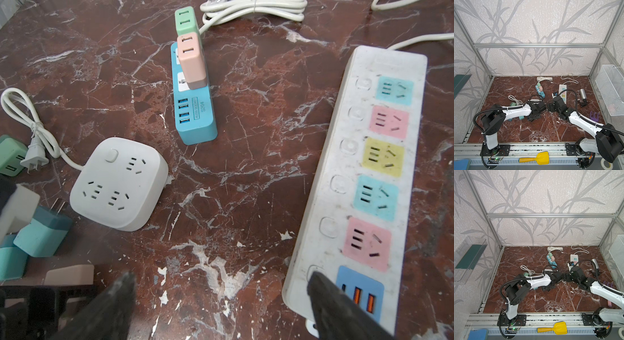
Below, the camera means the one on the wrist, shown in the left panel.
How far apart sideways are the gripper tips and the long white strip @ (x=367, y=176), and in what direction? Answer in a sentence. The lateral shift required before the jaws line up with the long white strip @ (x=367, y=176) is 148 mm right.
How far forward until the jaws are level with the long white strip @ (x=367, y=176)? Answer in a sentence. The approach depth from the fingertips to the long white strip @ (x=367, y=176) is about 103 mm.
